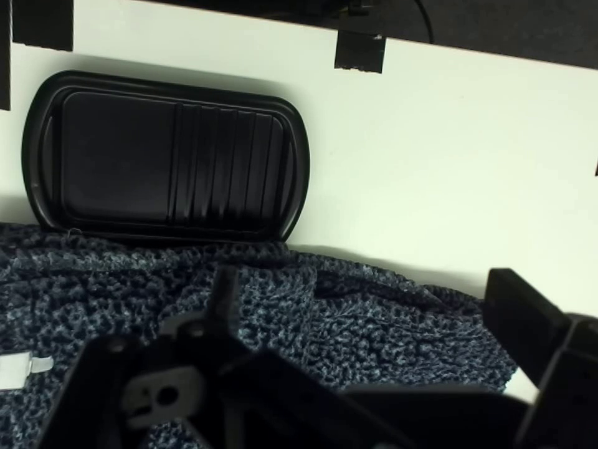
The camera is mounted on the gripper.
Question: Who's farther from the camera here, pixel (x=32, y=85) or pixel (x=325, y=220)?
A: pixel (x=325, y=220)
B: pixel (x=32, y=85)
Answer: A

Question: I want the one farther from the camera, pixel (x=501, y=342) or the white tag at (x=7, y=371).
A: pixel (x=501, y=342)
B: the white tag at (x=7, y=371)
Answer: B

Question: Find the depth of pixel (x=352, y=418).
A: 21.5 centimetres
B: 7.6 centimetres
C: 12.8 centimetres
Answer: B

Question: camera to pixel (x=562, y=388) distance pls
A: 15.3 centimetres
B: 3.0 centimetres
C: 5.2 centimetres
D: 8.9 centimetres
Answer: D

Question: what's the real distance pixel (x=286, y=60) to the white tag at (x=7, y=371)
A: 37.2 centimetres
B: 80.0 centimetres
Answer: A

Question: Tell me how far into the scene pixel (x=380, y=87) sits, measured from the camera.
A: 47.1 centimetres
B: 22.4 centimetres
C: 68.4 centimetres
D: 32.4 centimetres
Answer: A

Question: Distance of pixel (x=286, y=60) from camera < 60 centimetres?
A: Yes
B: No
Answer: A

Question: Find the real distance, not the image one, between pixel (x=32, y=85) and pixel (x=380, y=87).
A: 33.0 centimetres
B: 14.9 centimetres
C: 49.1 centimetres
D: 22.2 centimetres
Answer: A

